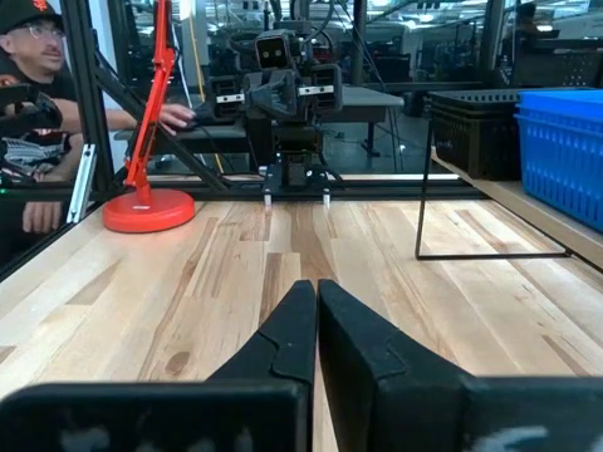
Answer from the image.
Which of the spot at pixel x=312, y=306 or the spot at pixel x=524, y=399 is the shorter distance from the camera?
the spot at pixel x=524, y=399
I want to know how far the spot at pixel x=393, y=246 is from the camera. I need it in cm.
57.7 cm
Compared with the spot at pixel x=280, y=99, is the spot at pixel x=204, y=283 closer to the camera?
yep
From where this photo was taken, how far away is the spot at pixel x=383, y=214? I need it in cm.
70.4 cm
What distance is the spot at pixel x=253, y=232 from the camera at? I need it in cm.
61.9 cm
